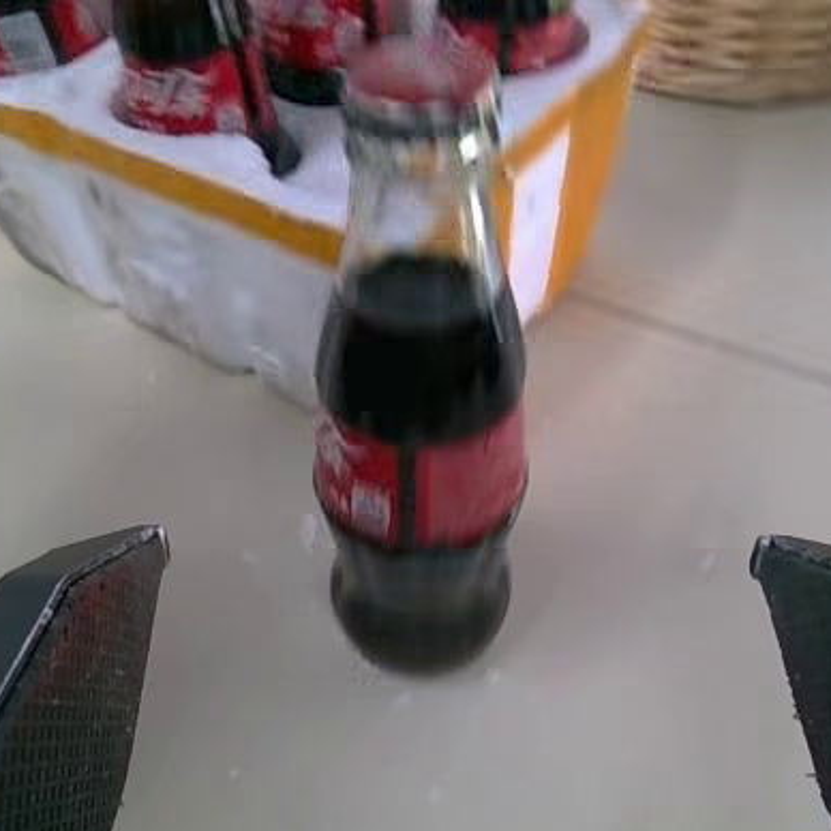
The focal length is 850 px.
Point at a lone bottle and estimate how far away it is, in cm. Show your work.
Pixel: (420, 418)
Edges: (318, 348), (523, 348)
Size in the image = 523 - 318 = 205 px
Real size ≈ 4.6 cm
Distance = focal length · real size / size in the image = 850 · 4.6 / 205 = 19.1 cm
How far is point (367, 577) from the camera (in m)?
0.228
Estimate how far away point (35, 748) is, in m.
0.065
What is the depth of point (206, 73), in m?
0.271
